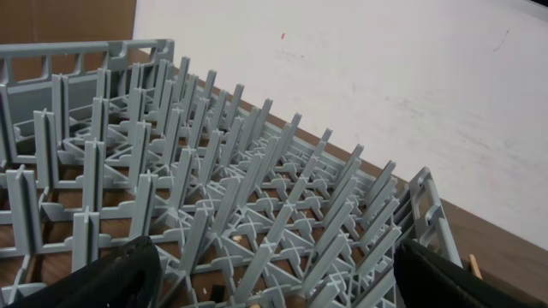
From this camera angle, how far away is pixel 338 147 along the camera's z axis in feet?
2.030

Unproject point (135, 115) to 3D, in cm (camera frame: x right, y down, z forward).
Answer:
(-16.9, -4.7, 33.3)

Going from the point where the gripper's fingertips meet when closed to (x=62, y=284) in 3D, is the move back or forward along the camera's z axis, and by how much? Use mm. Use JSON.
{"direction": "back", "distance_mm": 34}

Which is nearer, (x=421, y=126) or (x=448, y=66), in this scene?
(x=448, y=66)

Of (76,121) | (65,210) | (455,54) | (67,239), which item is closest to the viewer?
(67,239)

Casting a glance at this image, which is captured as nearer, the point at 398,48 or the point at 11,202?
the point at 11,202

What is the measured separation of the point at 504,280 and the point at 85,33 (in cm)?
86.5

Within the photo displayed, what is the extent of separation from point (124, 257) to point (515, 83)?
63.2 centimetres

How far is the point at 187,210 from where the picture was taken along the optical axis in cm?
30.6

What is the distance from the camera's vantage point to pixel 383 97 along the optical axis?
55.5cm

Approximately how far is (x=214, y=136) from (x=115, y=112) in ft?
0.621

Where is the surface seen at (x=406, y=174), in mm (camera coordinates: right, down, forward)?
(282, 45, 601)

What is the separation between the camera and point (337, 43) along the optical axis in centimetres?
54.2

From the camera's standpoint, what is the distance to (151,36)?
25.75 inches

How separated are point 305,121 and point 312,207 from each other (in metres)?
0.276

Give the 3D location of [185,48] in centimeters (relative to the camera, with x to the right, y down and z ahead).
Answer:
(-21.0, -24.5, 64.0)

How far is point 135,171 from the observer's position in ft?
0.960

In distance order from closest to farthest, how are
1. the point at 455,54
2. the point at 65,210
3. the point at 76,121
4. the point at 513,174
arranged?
the point at 65,210 < the point at 76,121 < the point at 455,54 < the point at 513,174

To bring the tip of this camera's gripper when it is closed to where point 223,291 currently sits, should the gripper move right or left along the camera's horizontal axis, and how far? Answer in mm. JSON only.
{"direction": "left", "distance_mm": 47}

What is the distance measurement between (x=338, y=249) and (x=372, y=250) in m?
0.079

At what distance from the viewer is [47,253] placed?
22.2cm

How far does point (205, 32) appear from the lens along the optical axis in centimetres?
61.2

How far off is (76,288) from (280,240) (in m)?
0.270

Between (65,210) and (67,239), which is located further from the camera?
(65,210)

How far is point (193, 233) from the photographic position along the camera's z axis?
0.712 ft

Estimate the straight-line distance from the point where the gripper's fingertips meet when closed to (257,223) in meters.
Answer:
0.218

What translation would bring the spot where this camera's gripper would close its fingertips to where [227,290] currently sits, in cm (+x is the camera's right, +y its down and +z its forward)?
(-4.4, 9.0, 15.7)
